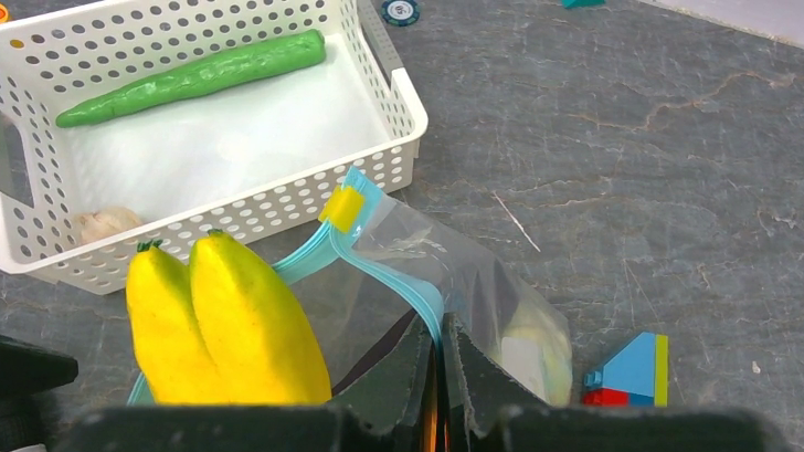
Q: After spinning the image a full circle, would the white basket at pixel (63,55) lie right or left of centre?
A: Left
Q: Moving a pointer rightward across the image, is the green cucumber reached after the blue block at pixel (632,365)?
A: No
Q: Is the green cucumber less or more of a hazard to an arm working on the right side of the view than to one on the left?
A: Less
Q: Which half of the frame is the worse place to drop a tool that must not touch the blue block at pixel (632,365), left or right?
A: Right
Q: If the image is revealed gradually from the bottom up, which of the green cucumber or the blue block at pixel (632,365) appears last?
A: The green cucumber
